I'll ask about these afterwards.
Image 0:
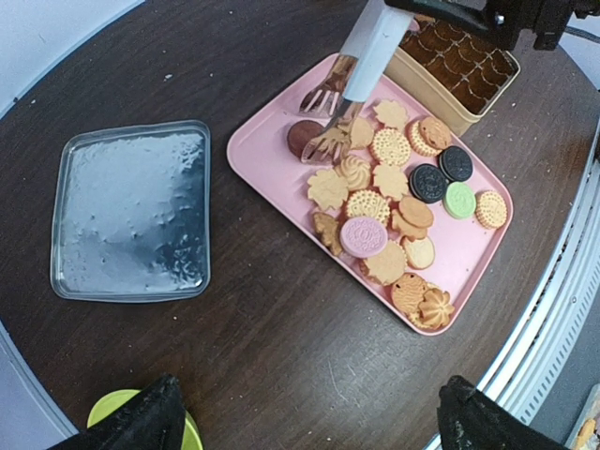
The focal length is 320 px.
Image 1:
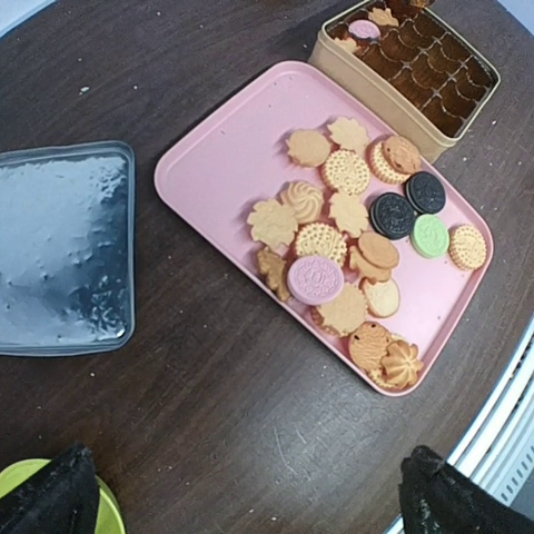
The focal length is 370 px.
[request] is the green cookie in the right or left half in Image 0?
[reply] right
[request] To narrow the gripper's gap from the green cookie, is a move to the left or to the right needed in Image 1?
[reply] right
